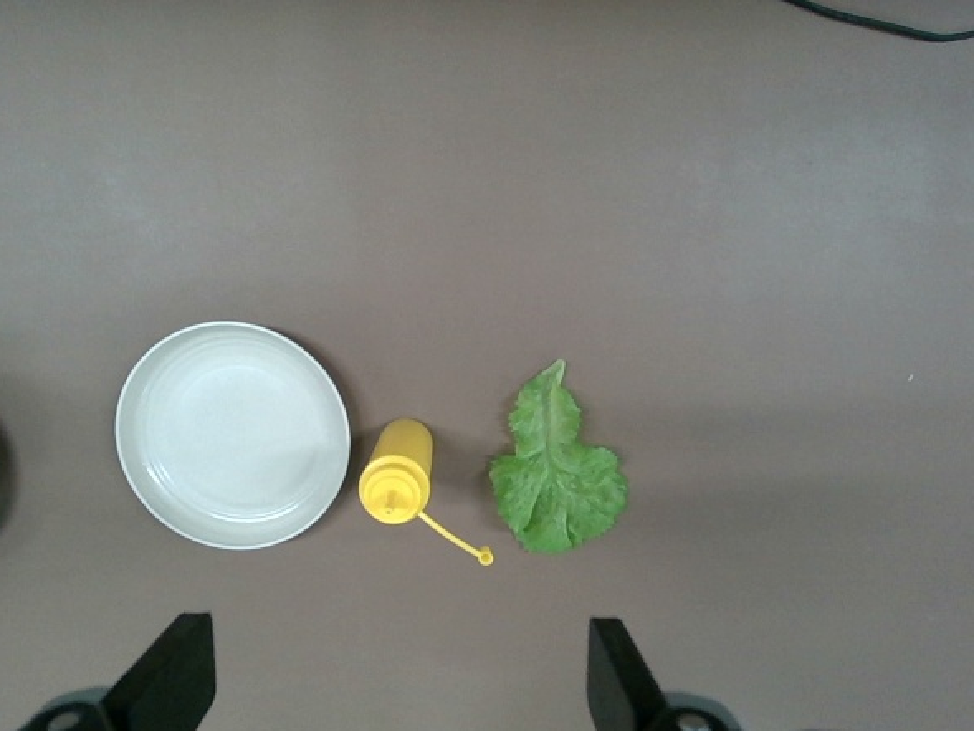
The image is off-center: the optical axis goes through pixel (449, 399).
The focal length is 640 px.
Could you estimate how far the green lettuce leaf is from the gripper's fingertips in each direction? Please give signed x, y, z in centimeters, where the axes are x right, y up, z backward.
11.0, -1.9, -39.9

How would the fingertips need to move, in centimeters along the camera axes x right, y up, z backward, to reach the yellow squeeze bottle? Give x, y, z.
-2.4, 0.7, -25.6

